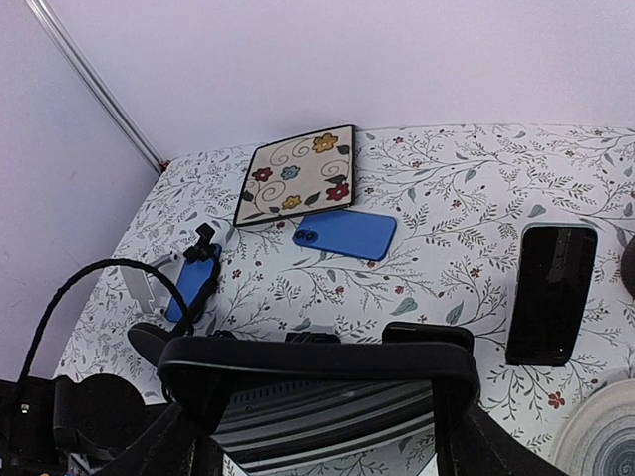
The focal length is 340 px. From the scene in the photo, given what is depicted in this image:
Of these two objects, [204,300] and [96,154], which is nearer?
[204,300]

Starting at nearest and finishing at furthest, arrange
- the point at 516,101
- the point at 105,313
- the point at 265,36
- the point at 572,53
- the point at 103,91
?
the point at 572,53 < the point at 516,101 < the point at 265,36 < the point at 105,313 < the point at 103,91

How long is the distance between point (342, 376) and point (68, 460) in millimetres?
290

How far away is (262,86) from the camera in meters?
0.603

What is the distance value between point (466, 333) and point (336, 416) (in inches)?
6.96

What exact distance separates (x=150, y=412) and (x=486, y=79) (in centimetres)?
63.1

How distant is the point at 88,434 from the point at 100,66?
80.2cm

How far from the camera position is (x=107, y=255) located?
0.751 m

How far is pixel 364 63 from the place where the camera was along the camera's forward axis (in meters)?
0.510

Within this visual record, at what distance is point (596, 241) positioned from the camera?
215mm

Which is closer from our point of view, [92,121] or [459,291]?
[459,291]

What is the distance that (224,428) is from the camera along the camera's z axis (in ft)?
0.262

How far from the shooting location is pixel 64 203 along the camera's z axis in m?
0.636

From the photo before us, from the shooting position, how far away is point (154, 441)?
0.201 ft

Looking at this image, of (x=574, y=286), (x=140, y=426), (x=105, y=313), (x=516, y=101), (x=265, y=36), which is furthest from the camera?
(x=105, y=313)

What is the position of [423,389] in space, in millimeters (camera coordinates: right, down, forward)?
(21, 31, 62)

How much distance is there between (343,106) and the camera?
0.595 metres

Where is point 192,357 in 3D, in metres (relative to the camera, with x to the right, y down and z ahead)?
(-0.025, 0.024, 0.062)

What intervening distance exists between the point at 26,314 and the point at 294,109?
0.732 m

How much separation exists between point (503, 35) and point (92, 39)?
2.699ft

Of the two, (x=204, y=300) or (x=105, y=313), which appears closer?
(x=204, y=300)

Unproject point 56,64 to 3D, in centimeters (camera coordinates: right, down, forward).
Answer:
(-61.3, -40.6, 56.0)

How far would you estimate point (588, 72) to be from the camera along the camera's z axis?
37.0cm
